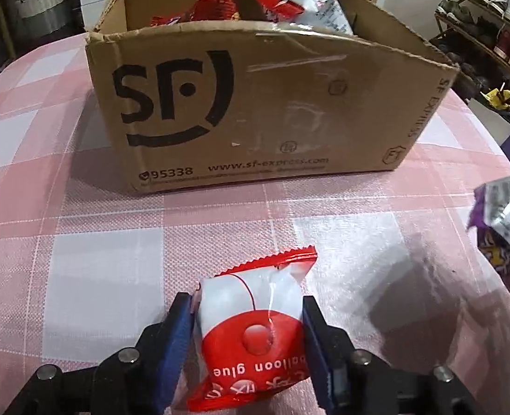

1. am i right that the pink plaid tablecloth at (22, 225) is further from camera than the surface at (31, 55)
No
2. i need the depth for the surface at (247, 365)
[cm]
About 9.6 cm
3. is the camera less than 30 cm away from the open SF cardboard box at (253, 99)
Yes
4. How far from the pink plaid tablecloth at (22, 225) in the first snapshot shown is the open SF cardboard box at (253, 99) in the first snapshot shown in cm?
About 18.7 cm
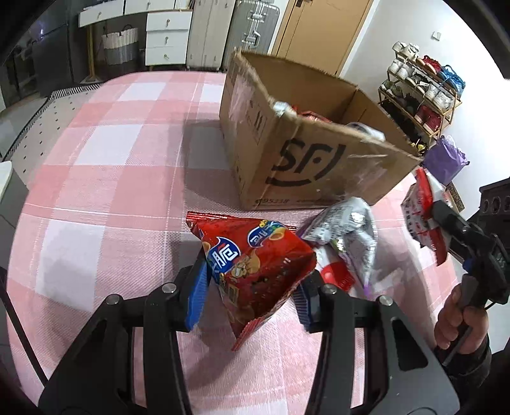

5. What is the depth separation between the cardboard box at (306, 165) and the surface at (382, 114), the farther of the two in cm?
About 7.7 cm
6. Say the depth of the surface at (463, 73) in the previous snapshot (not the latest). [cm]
About 114.7 cm
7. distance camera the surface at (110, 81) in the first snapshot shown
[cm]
About 11.5 cm
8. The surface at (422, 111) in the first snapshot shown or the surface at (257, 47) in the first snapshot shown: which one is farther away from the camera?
The surface at (422, 111) in the first snapshot shown
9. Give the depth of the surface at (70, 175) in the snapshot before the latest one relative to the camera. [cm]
About 19.3 cm
